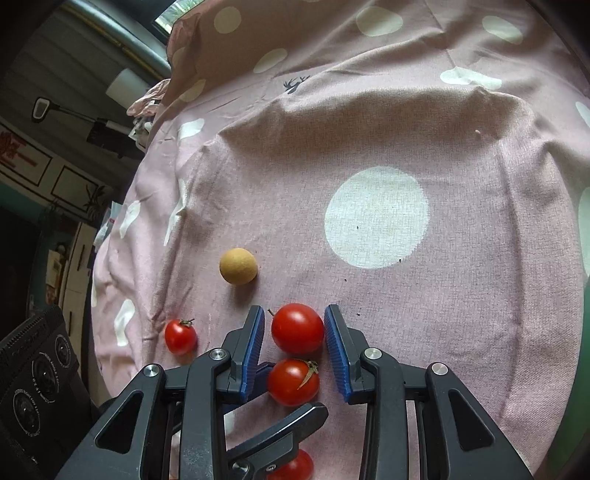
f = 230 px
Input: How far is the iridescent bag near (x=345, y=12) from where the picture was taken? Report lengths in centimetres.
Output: not in frame
Input: Give the pixel coordinates of a tomato.
Output: (x=297, y=328)
Input: How far off is the spot at pixel (x=113, y=329) from whoever took this picture? Report lengths in centimetres.
Output: 24.2
